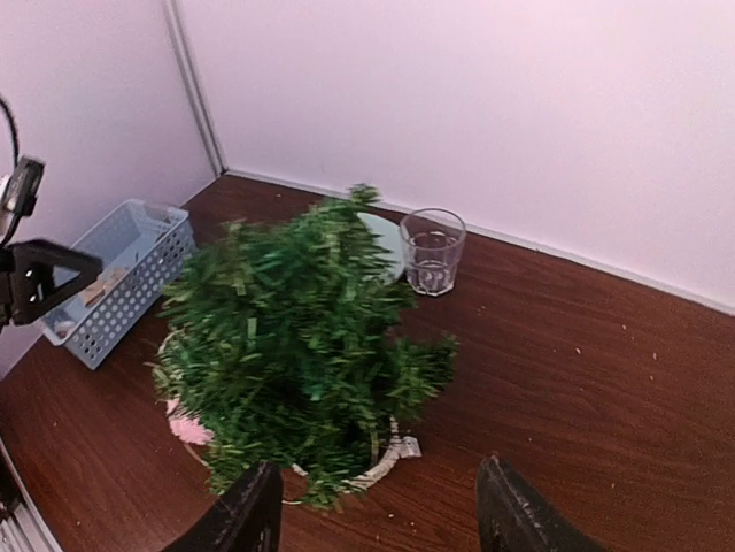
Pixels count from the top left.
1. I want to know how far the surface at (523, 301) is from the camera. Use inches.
Approximately 19 inches
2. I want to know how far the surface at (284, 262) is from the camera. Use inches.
Approximately 7 inches
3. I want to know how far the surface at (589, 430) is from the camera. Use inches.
Approximately 14 inches
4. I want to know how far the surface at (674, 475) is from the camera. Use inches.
Approximately 12 inches
